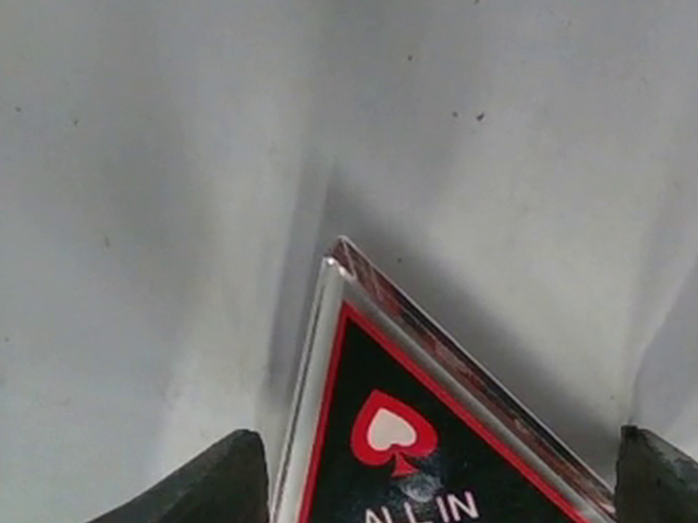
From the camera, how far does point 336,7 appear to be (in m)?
0.130

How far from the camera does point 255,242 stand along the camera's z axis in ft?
0.478

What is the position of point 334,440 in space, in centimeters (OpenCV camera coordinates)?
(-0.2, 3.0, 14.8)

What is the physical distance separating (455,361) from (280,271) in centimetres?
3.1

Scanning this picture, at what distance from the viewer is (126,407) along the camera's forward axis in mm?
162

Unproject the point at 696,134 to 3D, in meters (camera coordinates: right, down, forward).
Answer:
(0.049, -0.018, 0.124)

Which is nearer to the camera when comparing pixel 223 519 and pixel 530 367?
pixel 223 519

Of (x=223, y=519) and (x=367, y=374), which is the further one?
(x=367, y=374)

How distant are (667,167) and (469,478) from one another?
59 mm

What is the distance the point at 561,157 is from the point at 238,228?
51 mm

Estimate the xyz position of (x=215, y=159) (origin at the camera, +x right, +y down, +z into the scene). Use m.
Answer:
(-0.020, -0.015, 0.142)

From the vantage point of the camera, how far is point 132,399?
161 mm

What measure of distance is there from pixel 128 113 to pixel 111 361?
44 mm

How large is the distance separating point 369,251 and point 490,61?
3.4cm

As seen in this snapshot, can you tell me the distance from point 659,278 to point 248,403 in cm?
7.2

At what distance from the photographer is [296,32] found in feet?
0.435

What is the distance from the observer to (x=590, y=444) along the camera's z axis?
14.4 centimetres

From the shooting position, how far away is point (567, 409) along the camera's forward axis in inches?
5.63

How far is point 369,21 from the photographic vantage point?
130 millimetres

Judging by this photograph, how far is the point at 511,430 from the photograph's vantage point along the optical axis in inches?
5.59
